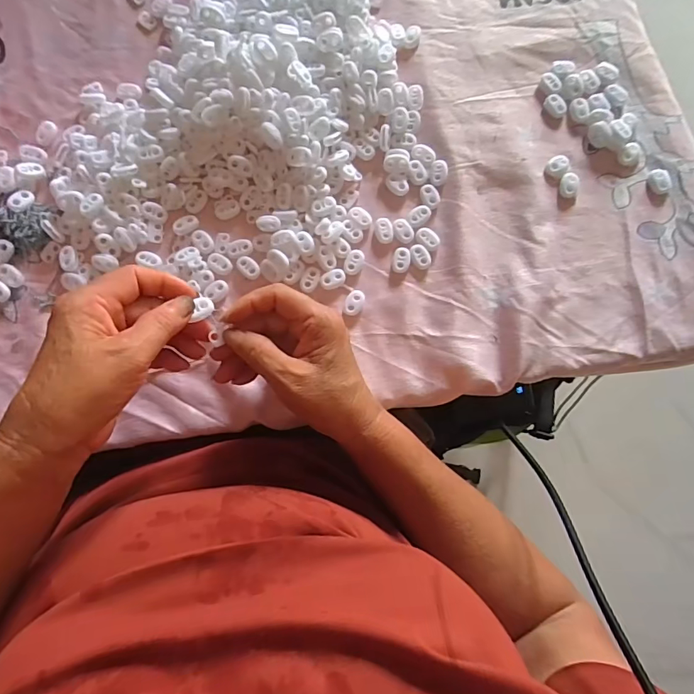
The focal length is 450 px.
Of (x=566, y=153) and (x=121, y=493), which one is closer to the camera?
(x=121, y=493)

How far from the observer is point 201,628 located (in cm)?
20.9

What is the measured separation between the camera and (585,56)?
0.41 metres

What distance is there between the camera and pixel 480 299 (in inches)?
14.98

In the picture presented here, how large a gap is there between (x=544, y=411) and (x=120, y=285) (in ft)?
1.87

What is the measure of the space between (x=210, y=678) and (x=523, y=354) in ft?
0.99

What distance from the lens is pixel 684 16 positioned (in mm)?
1286

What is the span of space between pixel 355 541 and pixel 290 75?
36.6 cm

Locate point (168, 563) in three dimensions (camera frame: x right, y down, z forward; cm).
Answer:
(-10.2, 12.4, 25.5)

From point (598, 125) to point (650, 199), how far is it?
8.0 centimetres

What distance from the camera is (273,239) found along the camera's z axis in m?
0.37

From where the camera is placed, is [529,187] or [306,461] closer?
[306,461]

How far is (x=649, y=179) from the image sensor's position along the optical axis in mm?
393

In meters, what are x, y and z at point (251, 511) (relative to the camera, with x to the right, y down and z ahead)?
(-0.060, 0.103, 0.281)

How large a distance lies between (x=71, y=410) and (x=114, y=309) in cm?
7.1

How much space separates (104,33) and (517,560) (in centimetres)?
57.6

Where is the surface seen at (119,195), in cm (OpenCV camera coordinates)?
(-19.4, -13.0, 38.1)

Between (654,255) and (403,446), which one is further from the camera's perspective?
(654,255)

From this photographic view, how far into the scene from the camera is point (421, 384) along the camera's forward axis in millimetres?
371

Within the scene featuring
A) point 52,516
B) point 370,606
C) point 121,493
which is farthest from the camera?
point 121,493

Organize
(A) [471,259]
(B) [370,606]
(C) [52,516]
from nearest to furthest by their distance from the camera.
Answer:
(B) [370,606] < (C) [52,516] < (A) [471,259]

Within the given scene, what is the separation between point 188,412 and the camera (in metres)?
0.36

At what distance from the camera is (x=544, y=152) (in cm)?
40.0
